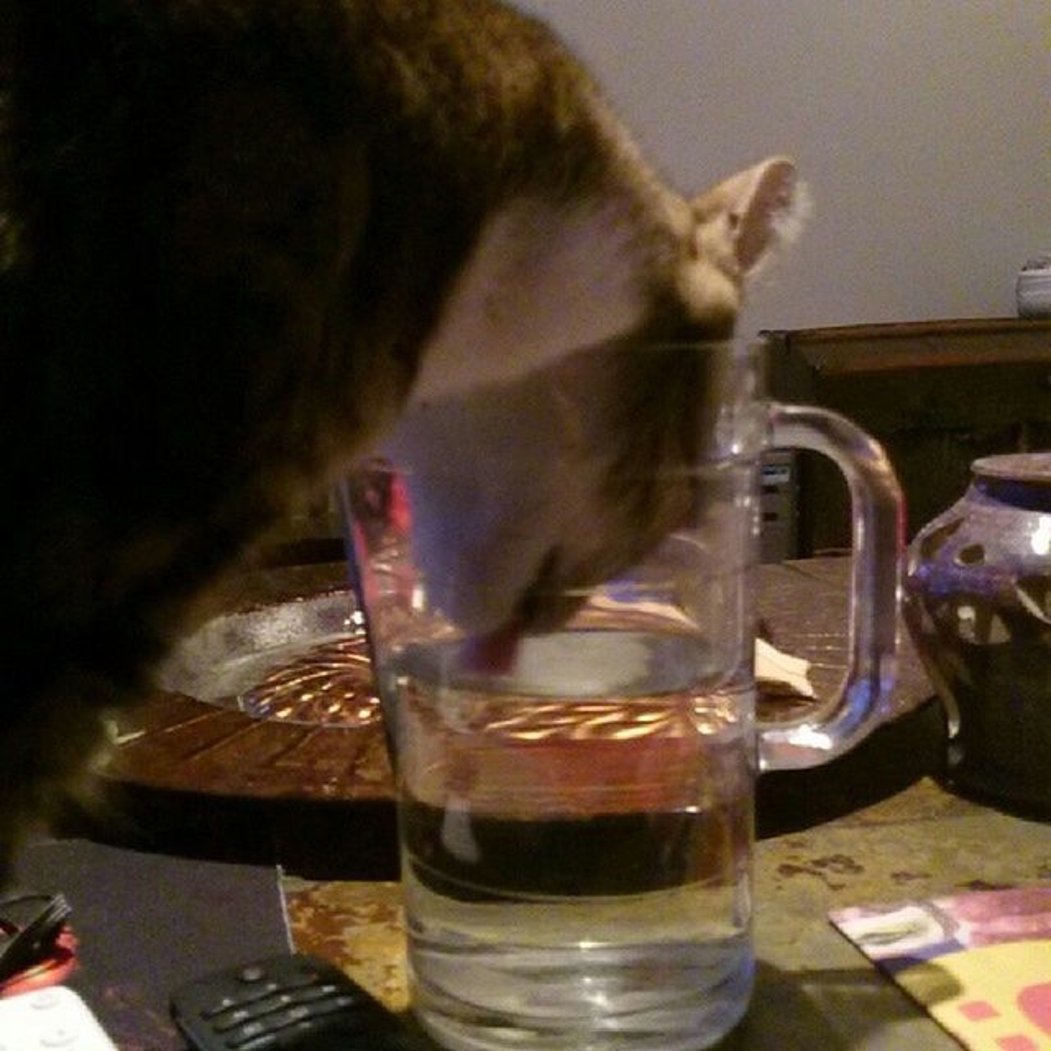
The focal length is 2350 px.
- sensor-to-glass mug at column 605, row 744 distance: 60.6 cm
- distance from camera to the spot at column 257, row 46: 55.1 cm
- far object the spot at column 1002, row 741 vs the spot at column 733, row 894: The spot at column 1002, row 741
- viewer distance to the spot at column 245, row 122: 54.8 cm
- line length the glass mug at column 605, row 744 to the spot at column 245, row 122: 18.3 cm
